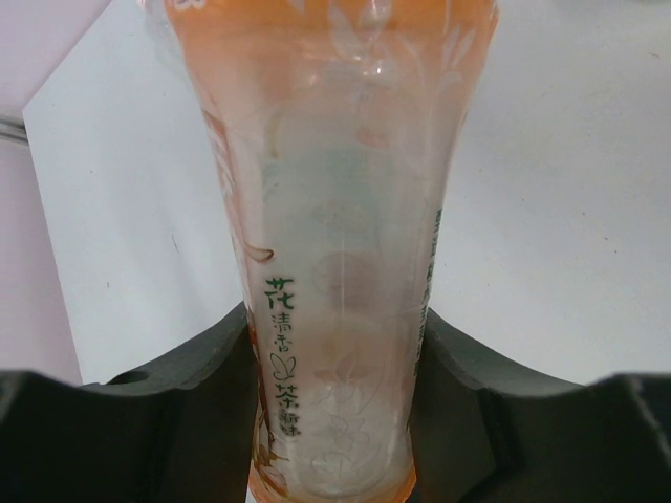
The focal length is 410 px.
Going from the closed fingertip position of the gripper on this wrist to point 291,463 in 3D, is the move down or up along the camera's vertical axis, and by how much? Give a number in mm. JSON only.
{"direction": "down", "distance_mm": 36}

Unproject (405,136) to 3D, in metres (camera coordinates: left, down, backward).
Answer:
(-0.012, -0.021, -0.074)

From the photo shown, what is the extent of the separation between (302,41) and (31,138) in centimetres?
81.4

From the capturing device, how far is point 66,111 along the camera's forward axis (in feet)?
2.069

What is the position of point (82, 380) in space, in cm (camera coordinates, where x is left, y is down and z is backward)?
(38.1, 18.7, -60.1)

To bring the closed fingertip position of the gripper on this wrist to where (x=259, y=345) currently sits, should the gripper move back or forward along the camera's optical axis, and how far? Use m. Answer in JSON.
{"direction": "back", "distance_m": 0.052}

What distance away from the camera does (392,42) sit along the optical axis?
67mm

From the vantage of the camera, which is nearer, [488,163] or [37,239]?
[488,163]

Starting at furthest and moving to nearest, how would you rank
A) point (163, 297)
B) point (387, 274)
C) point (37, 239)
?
1. point (37, 239)
2. point (163, 297)
3. point (387, 274)

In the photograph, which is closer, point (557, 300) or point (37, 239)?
point (557, 300)

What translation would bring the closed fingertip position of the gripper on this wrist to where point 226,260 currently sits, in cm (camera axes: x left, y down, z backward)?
(12.2, -1.2, -30.4)

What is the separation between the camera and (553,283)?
0.300m

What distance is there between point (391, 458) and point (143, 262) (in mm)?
494

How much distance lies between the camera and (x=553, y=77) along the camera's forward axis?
0.307 metres

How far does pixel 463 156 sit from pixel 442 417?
0.288 meters

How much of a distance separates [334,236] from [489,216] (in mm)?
273

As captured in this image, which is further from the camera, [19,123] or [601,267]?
[19,123]

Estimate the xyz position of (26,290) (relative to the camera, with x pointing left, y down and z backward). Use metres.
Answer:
(0.479, 0.055, -0.622)

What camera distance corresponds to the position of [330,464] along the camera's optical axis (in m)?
0.104

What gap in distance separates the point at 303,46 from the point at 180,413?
0.061m

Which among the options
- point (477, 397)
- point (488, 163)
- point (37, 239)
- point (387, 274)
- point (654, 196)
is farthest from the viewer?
point (37, 239)

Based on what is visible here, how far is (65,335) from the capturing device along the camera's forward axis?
2.069ft

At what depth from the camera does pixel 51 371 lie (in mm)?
595

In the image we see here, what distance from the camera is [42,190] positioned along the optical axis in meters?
0.655

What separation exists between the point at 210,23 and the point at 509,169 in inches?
11.74

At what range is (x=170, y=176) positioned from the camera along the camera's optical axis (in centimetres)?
50.6

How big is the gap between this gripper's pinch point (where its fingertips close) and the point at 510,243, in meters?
0.215
